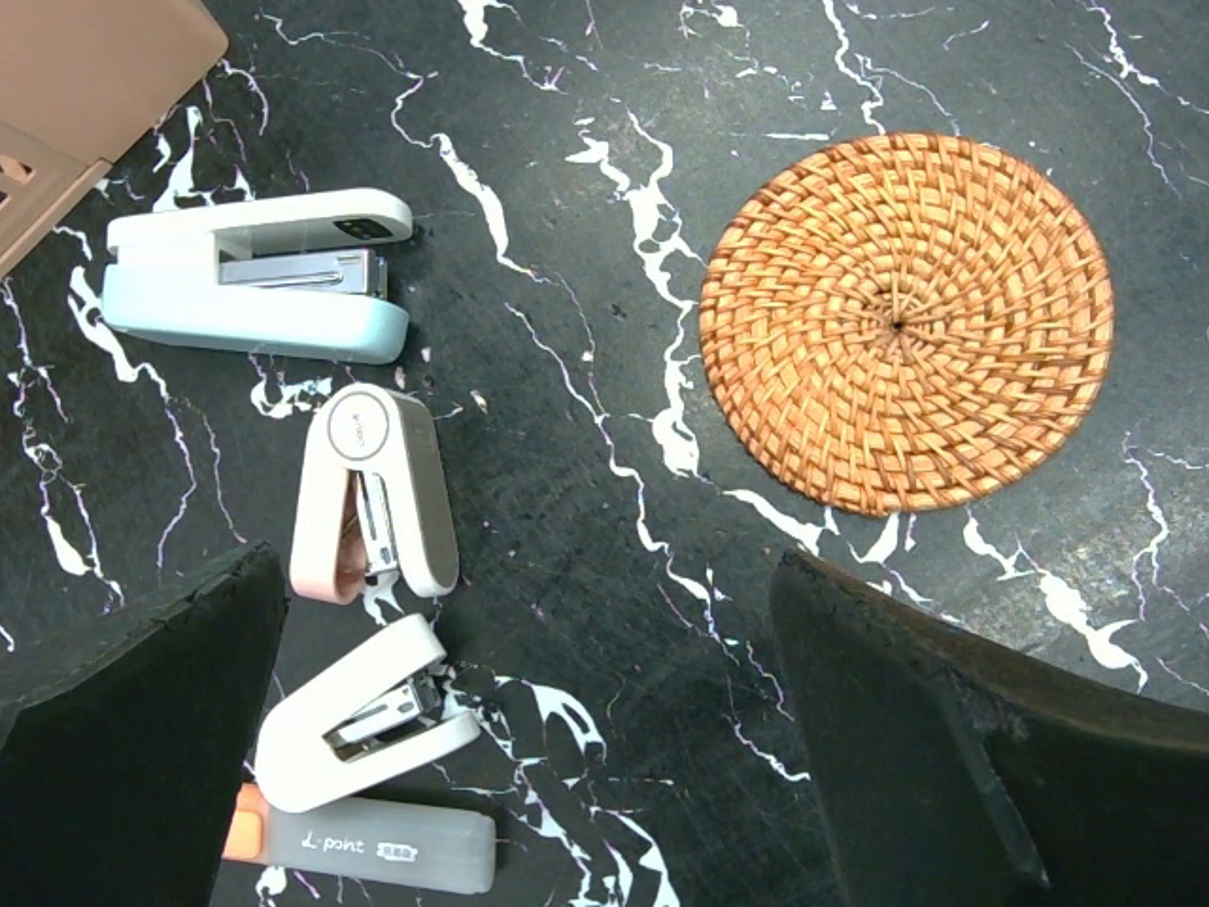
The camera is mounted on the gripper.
- The wicker coaster at (909, 293) less wide than 20 centimeters?
- yes
